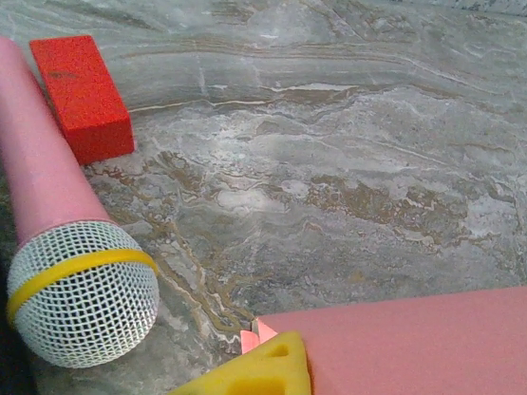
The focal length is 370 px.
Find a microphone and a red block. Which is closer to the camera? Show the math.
Microphone: at (83, 304), depth ≈ 12.6 cm
Red block: at (91, 113), depth ≈ 17.9 cm
Depths: 12.6 < 17.9
Closer to the camera: microphone
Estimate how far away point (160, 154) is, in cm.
21.4
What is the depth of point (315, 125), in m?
0.261
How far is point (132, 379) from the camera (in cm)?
16.1
